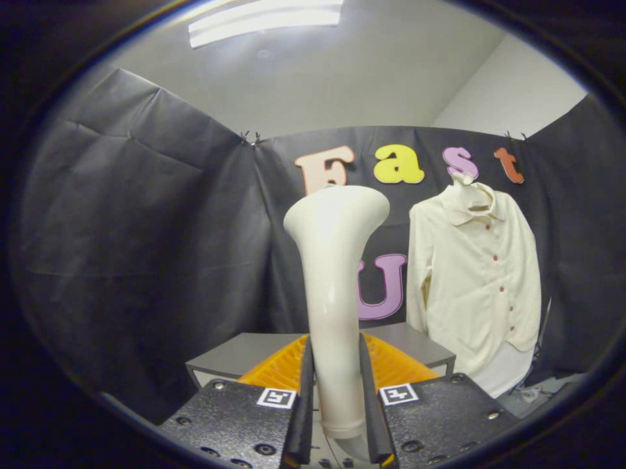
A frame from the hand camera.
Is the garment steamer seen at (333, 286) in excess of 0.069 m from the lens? yes
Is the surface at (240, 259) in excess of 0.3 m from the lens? yes
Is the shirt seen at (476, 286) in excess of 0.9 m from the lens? no
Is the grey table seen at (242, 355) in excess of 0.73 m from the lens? no
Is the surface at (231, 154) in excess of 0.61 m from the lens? yes
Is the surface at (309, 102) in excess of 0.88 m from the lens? yes
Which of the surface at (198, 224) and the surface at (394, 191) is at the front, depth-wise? surface at (198, 224)
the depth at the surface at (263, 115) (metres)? 1.972
